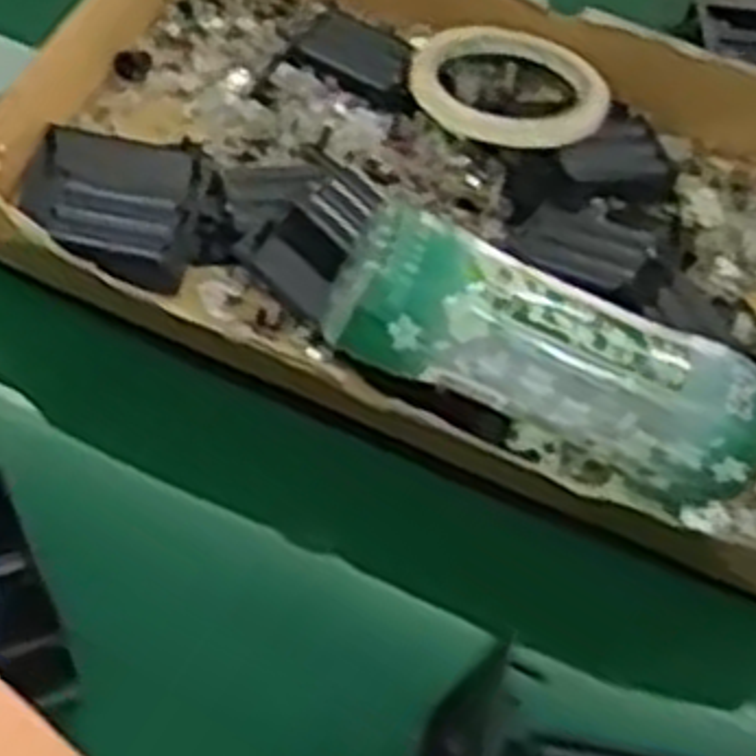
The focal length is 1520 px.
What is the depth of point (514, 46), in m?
0.741
